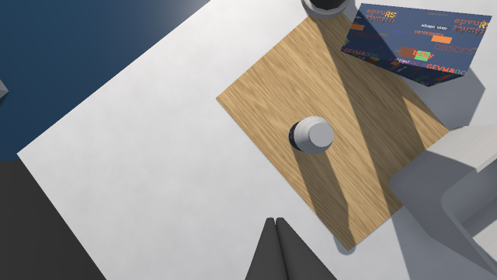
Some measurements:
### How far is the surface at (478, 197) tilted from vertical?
90°

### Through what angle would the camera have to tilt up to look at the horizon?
87°

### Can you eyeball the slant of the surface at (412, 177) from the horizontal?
90°

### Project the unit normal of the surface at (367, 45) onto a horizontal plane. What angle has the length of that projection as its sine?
28°

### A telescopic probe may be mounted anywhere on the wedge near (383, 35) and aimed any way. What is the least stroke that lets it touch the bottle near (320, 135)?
142 millimeters

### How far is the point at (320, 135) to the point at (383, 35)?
257 millimeters

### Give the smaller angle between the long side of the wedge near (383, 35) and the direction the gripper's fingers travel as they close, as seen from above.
24°

